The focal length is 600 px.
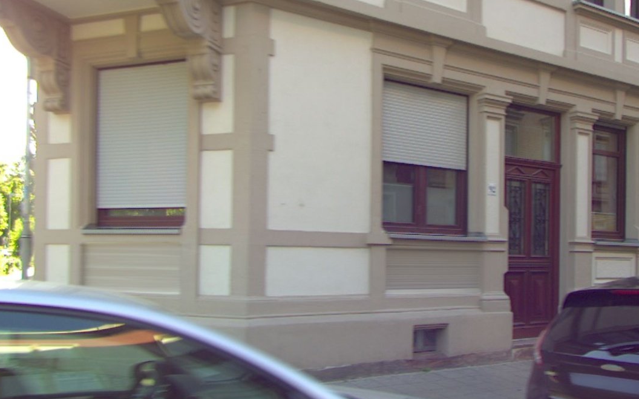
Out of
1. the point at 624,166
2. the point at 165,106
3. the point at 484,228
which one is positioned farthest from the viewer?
the point at 624,166

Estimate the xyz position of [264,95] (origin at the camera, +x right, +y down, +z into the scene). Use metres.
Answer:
(-0.57, -1.03, 6.29)

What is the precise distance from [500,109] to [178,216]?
4.43m

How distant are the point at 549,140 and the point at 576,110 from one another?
55cm

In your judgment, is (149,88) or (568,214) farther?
(568,214)

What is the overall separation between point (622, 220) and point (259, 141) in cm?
649

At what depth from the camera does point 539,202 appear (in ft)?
28.7

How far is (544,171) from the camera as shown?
869cm

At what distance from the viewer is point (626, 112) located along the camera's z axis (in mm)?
9461

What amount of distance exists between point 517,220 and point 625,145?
2.70 m

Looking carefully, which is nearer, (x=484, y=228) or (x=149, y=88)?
(x=149, y=88)

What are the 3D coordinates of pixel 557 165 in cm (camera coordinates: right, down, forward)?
(350, -48, 882)

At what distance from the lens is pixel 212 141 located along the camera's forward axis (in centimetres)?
626

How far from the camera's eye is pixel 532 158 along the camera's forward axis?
336 inches

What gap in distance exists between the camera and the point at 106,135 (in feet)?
22.9

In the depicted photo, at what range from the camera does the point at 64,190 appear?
22.4 feet

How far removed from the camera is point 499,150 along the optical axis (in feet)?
26.1

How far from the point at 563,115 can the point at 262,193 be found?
5.07m

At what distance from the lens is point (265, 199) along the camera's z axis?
6.24m

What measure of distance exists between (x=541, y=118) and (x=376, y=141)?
3579mm

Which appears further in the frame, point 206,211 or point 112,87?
point 112,87

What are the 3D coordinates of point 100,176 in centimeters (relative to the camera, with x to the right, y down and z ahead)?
(-253, -25, 697)

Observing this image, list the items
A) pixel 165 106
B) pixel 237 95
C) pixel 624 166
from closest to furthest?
pixel 237 95 → pixel 165 106 → pixel 624 166
